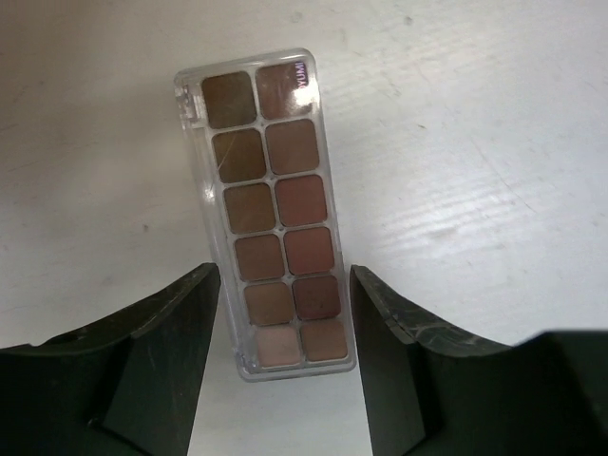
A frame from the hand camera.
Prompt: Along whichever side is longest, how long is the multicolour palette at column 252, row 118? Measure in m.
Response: 0.135 m.

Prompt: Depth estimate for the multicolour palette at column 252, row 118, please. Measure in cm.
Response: 14.1 cm.

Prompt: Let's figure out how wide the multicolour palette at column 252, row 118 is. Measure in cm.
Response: 5.2 cm.

